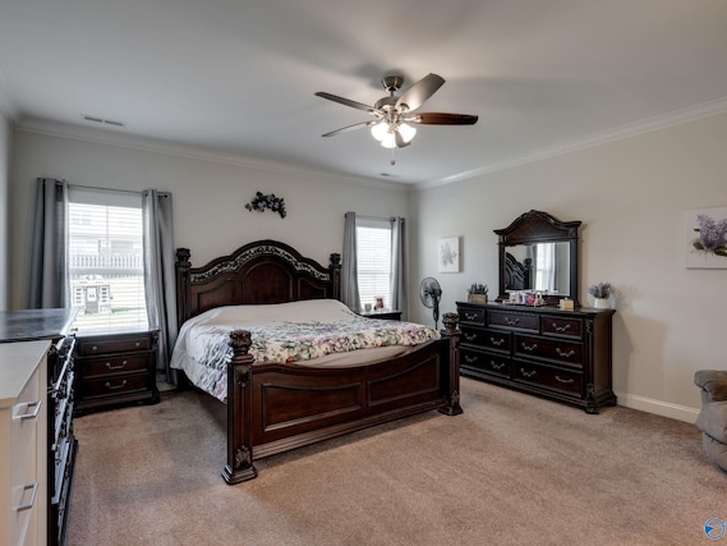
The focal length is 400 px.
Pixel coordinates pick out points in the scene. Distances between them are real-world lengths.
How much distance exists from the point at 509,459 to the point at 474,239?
10.3 feet

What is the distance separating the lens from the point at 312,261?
534 centimetres

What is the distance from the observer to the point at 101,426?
339 centimetres

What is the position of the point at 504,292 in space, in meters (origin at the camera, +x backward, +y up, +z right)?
(-4.86, -0.23, 1.71)

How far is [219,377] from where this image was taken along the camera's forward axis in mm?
2934

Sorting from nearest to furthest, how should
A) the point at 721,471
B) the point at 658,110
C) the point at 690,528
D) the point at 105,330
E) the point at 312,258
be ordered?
the point at 690,528, the point at 721,471, the point at 658,110, the point at 105,330, the point at 312,258

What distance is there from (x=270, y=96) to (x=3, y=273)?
2654 mm

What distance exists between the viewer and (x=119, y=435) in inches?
126

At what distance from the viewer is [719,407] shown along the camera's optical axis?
2.52 meters

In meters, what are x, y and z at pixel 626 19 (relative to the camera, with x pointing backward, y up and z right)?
(-2.13, 1.36, 1.41)

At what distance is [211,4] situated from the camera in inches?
81.7

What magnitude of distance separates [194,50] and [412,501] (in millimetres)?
2968

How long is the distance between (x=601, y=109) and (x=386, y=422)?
3132 mm

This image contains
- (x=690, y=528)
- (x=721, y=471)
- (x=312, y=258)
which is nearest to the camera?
(x=690, y=528)

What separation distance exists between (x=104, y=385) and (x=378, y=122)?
3.34m

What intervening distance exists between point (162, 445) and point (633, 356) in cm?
413

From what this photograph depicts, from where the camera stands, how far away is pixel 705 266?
10.7 ft

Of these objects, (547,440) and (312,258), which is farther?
(312,258)

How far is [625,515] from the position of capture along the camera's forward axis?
211 cm

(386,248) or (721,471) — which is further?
(386,248)

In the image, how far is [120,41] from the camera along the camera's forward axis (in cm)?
242

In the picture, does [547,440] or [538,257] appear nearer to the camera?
[547,440]

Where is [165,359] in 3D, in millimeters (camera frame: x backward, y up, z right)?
(-4254, -904, -2058)
